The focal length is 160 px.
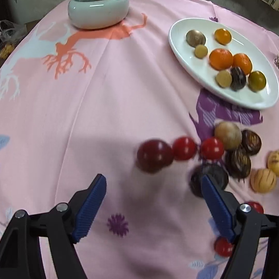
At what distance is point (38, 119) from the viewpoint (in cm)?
19.3

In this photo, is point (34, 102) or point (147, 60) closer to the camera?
point (34, 102)

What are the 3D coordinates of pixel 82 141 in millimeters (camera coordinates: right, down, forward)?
(-73, 3, 192)

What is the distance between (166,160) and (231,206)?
98 millimetres

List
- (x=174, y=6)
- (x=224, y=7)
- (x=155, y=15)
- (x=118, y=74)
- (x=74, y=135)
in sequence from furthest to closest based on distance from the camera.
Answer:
(x=224, y=7) > (x=174, y=6) > (x=155, y=15) > (x=118, y=74) > (x=74, y=135)

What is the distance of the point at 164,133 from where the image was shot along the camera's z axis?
0.204 m

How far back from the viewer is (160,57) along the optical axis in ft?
0.821

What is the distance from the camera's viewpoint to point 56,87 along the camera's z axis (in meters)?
0.212

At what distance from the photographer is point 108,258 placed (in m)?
0.148

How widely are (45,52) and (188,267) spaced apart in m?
0.420

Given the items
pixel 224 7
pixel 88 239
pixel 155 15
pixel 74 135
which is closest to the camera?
pixel 88 239

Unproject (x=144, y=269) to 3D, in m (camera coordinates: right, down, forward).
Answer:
(0.001, 0.159, 0.145)

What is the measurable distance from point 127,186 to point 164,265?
0.113m

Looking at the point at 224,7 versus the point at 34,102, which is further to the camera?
the point at 224,7

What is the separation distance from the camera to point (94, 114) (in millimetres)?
205

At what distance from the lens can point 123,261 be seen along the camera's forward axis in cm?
14.7

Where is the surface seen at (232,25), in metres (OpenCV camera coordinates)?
(0.267, -0.338, 0.321)

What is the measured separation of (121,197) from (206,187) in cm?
10.4

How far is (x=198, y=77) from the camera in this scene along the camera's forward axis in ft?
0.672

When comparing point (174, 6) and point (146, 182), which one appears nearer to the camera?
point (146, 182)

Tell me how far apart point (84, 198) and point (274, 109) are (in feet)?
1.194

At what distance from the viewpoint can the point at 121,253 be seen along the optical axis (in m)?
0.151

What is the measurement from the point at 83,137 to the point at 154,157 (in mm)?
94
